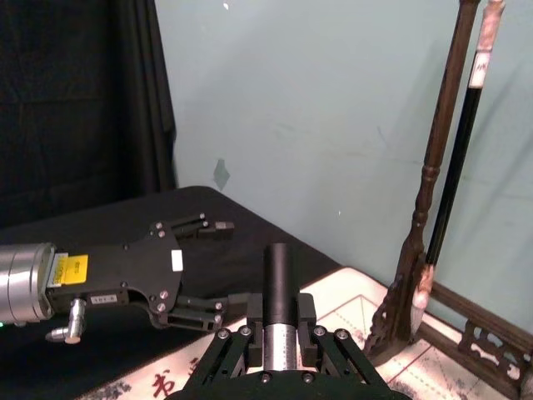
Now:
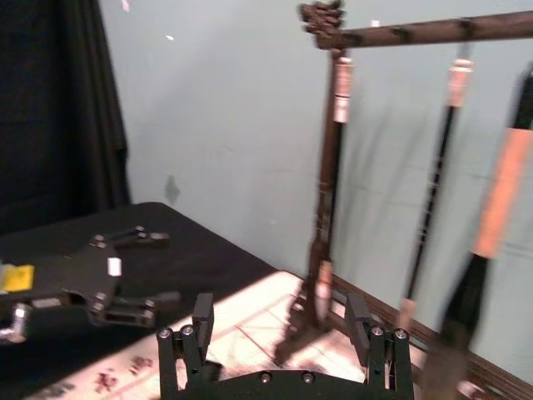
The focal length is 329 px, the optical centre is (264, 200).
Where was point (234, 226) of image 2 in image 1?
[291, 215]
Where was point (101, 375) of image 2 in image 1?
[157, 377]
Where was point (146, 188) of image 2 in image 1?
[193, 172]
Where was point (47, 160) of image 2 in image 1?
[95, 141]
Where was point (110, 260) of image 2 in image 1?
[173, 253]
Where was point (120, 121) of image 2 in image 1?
[168, 101]
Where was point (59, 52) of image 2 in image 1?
[109, 28]
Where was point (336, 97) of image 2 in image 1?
[478, 52]
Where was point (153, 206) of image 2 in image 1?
[203, 190]
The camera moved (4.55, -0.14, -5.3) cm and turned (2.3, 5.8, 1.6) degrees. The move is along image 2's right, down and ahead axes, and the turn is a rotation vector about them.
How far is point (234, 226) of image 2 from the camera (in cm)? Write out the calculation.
Same point in image 1: (291, 215)
Lens distortion: small
Corrected for the turn = (291, 215) rotated by (-2.3, -5.8, -1.6) degrees = (258, 228)
Parallax in x = 258 - 234 = 24 px
Pixels from centre = 258 - 264 = -6 px
Depth = (focal length × move right - pixels from centre × move ahead) / parallax = (329 × 4.55 - (-6) × (-5.3)) / 24 = (1496.95 - 31.8) / 24 = 1465.15 / 24 = 61.0 cm
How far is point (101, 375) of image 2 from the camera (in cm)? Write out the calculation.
Same point in image 1: (157, 377)
Lens distortion: small
Corrected for the turn = (157, 377) rotated by (-2.3, -5.8, -1.6) degrees = (121, 405)
Parallax in y = 405 - 375 = 30 px
Pixels from centre = 405 - 200 = 205 px
Depth = (focal length × move down - pixels from centre × move ahead) / parallax = (329 × (-0.14) - 205 × (-5.3)) / 30 = (-46.06 - (-1086.5)) / 30 = 1040.44 / 30 = 34.7 cm
